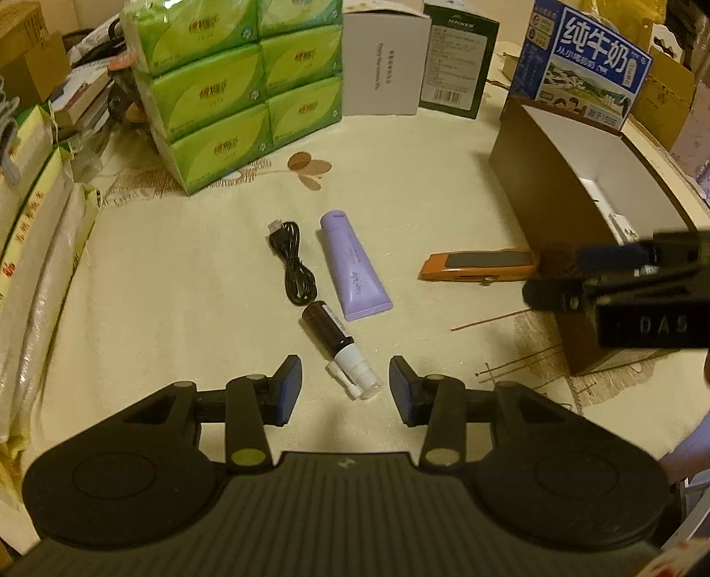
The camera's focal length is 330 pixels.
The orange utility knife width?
~3.1 centimetres.
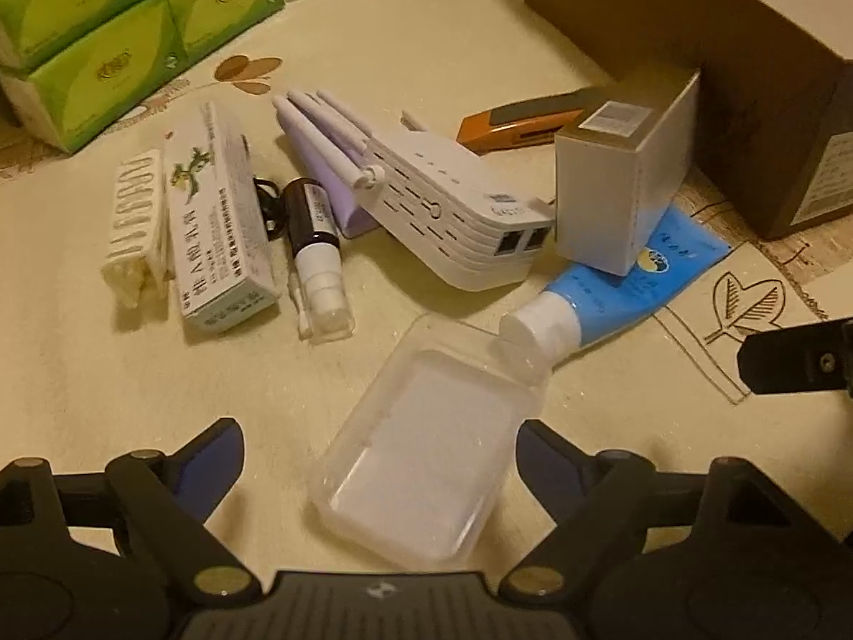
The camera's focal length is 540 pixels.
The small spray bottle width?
~2.1 centimetres.
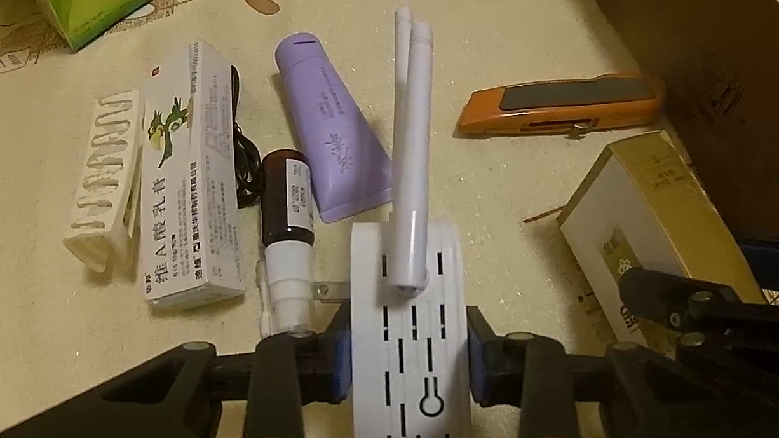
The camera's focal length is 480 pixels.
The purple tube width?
~3.4 centimetres.
